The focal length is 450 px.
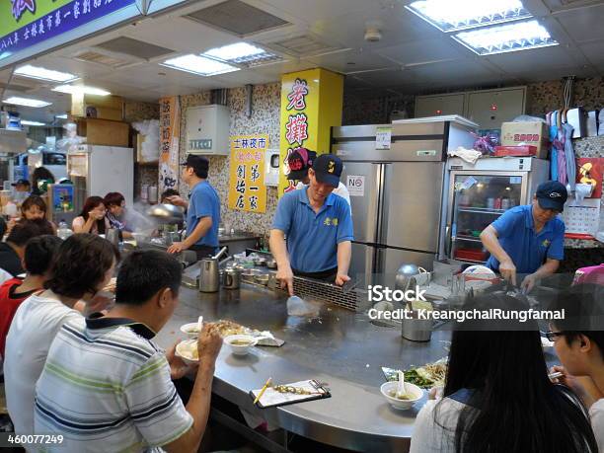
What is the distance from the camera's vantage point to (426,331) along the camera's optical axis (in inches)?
81.3

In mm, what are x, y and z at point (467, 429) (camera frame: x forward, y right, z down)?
(1006, 370, 455)

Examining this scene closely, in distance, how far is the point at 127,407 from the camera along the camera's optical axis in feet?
4.25

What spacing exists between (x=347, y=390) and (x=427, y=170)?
349 cm

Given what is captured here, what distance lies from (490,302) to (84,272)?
152cm

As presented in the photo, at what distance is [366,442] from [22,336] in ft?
4.30

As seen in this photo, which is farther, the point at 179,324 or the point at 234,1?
the point at 234,1

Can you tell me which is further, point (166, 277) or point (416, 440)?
point (166, 277)

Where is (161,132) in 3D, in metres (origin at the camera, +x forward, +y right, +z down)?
(7.39, -2.31, -1.54)

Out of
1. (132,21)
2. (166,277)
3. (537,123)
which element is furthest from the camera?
(537,123)

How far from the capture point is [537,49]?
12.9 ft

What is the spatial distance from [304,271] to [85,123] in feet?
19.8

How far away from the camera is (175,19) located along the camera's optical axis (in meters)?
3.63

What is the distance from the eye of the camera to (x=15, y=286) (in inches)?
81.7

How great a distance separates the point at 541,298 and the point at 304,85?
156 inches

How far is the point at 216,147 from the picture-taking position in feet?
21.1

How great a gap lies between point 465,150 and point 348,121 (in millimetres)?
2465

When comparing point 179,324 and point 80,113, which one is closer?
point 179,324

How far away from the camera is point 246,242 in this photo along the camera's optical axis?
6.10 m

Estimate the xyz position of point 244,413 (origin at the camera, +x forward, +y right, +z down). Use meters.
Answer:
(1.71, -0.22, 0.71)

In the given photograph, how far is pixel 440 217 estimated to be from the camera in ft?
15.0

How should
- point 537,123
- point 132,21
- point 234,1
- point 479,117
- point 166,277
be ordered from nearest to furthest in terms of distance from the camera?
point 166,277 < point 132,21 < point 234,1 < point 537,123 < point 479,117

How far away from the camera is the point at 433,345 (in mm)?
2023
